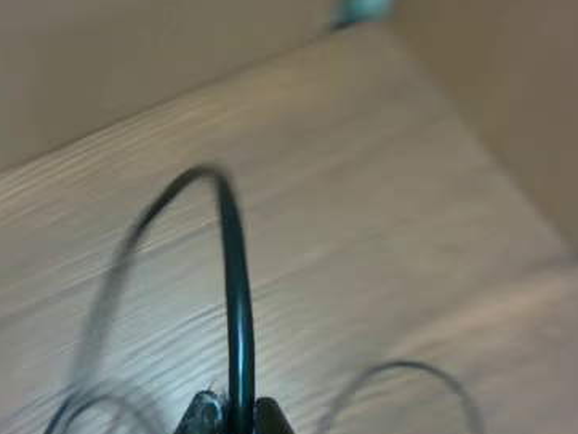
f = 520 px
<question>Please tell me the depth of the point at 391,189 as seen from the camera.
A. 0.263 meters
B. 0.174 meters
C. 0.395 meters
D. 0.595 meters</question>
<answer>D</answer>
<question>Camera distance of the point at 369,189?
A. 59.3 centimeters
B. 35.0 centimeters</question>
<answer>A</answer>
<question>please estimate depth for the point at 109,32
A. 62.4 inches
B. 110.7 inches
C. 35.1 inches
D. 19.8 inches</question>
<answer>D</answer>
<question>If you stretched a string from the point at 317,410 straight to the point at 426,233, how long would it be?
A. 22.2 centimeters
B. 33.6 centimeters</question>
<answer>A</answer>
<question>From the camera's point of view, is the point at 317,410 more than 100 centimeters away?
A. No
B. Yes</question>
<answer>A</answer>
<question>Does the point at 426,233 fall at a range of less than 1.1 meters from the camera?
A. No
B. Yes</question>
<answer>B</answer>
